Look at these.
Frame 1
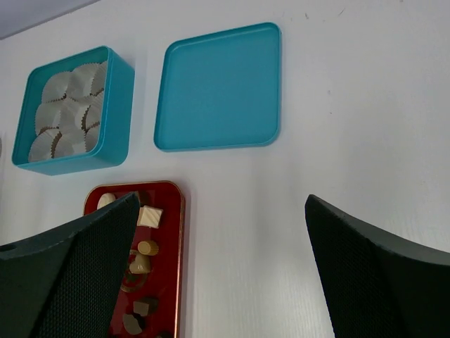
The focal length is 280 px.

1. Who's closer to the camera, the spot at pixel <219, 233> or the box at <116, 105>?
spot at pixel <219, 233>
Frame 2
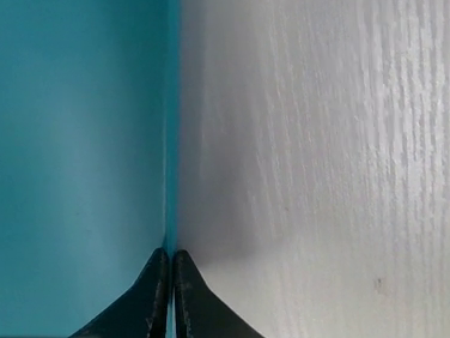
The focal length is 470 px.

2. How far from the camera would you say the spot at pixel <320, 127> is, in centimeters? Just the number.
13.1
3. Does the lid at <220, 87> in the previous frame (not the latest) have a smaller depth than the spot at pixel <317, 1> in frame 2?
no
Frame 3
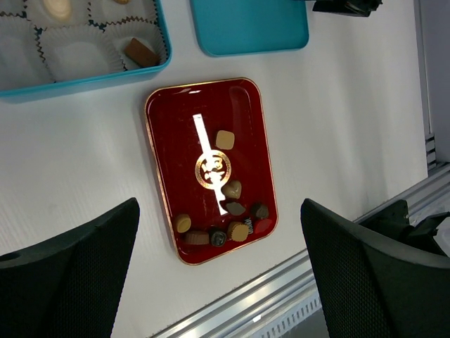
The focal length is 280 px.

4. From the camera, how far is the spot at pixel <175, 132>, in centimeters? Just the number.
36.7
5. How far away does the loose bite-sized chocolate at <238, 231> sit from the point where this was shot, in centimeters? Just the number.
40.6
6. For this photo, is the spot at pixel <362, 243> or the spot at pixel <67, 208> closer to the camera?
spot at pixel <362, 243>
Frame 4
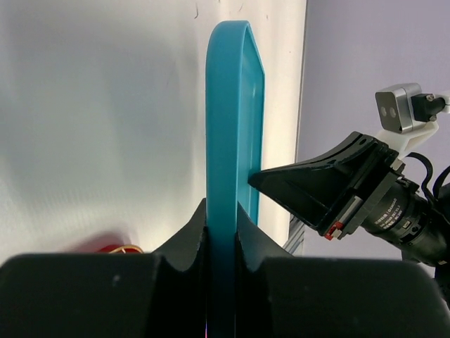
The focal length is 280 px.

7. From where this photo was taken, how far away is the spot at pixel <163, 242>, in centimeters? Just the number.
32.1
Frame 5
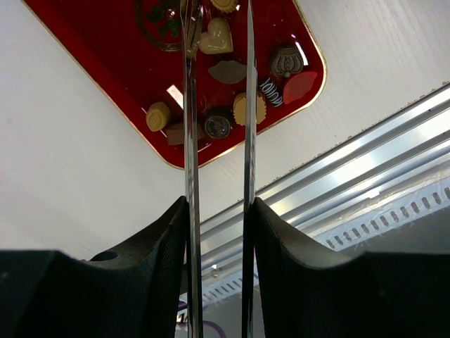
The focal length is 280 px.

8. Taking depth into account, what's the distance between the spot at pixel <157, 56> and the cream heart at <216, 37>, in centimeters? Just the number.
5.6
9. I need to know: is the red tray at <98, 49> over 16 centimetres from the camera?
yes
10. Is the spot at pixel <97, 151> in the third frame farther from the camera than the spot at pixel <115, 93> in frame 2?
yes
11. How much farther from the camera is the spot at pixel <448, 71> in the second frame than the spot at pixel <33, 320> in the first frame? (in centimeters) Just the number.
5.2
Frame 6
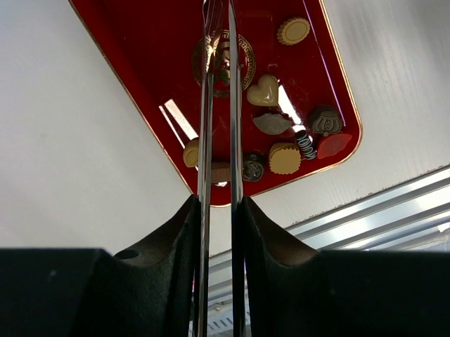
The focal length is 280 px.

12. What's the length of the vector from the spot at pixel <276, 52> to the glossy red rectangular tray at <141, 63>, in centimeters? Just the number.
11.7
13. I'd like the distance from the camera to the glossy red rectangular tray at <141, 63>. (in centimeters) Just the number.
24.1
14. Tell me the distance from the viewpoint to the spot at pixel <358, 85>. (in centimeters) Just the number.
23.2
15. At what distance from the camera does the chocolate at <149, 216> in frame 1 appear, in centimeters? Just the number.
36.1
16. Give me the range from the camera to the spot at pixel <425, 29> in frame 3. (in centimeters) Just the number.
58.5
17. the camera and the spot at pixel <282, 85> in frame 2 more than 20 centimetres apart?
no
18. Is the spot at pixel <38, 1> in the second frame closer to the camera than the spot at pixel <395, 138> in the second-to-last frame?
yes
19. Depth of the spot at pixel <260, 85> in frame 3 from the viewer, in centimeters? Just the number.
41.8
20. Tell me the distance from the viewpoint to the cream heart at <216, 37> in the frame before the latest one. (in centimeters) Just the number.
21.2
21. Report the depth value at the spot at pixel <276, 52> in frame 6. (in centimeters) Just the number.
22.6
